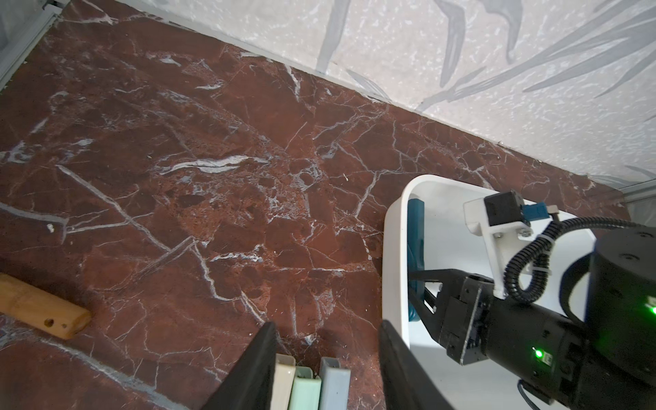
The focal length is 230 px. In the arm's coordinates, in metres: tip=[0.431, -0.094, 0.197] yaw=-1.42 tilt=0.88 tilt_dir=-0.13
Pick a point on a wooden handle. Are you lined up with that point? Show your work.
Wooden handle: at (67, 315)
Where the gripper would land if it went straight down: (275, 311)
Gap right in the image ≈ -0.175 m
Gap up in the image ≈ 0.001 m
Image right, in the arm's axes = (cos(yaw), sin(yaw)) = (cos(-1.42), sin(-1.42)) = (0.150, -0.989)
Image up, in the arm's axes = (-sin(yaw), cos(yaw)) = (0.989, 0.150)
Move = gap right × image right + gap up × image up = -0.175 × (0.150, -0.989) + 0.001 × (0.989, 0.150) = (-0.025, 0.173) m
Goal = tip + move = (0.431, -0.094) + (-0.025, 0.173) = (0.406, 0.079) m
Distance to move = √((-0.025)² + 0.173²) = 0.175 m
Lined up (within 0.02 m)? 0.175 ≥ 0.02, so no
